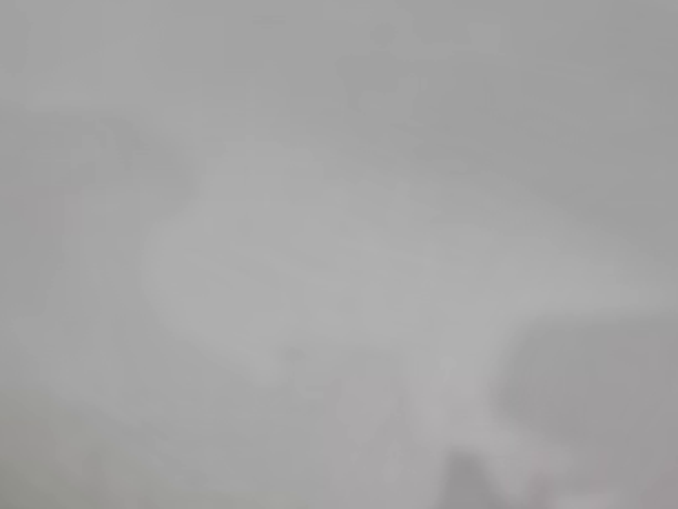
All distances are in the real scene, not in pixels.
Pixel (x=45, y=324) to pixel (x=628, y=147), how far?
14.0 cm.
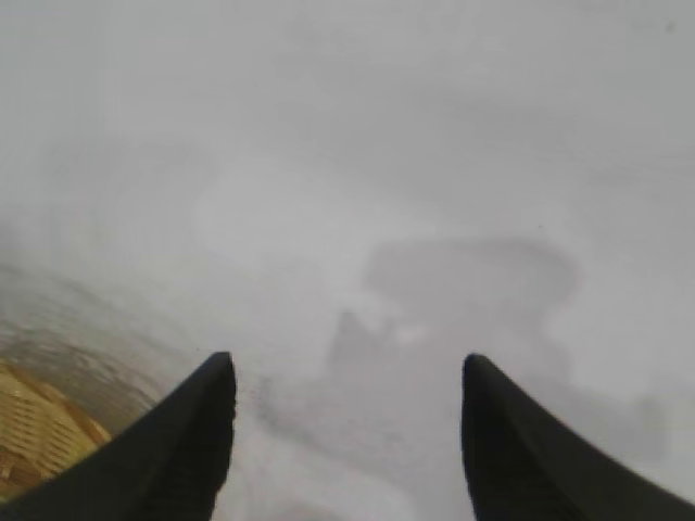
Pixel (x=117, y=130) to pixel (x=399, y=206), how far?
14.6 cm.
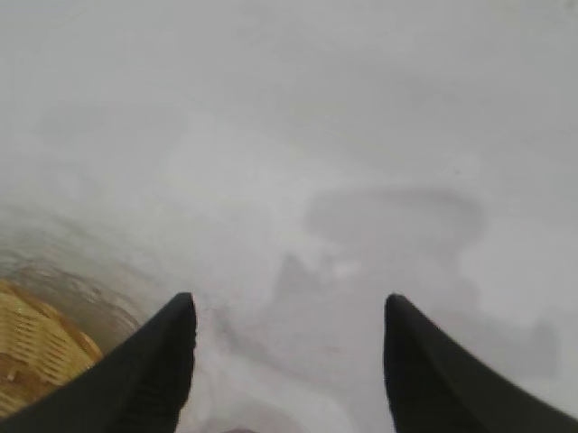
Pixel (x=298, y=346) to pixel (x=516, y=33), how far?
18.8 cm.
